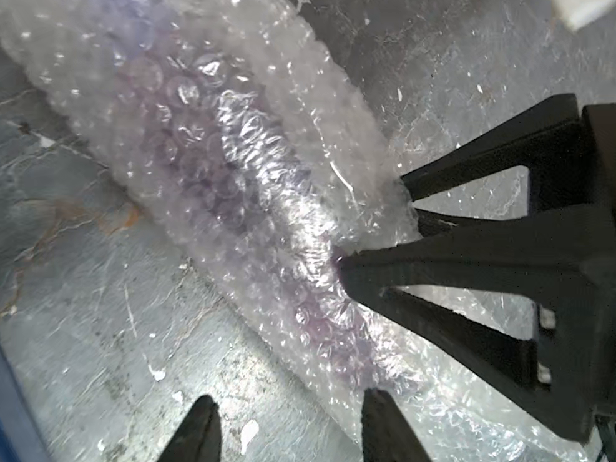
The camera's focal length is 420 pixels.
Prompt: What is the lateral distance, with direction, from the gripper tips to the purple bottle at pixel x=188, y=120? Tell me briefly.
Response: Probably 0.033 m to the left.

Prompt: Along the gripper's pointing direction, how far is the fingertip plane from the purple bottle at pixel x=188, y=120? Tell me briefly.
Response: 0.066 m forward.

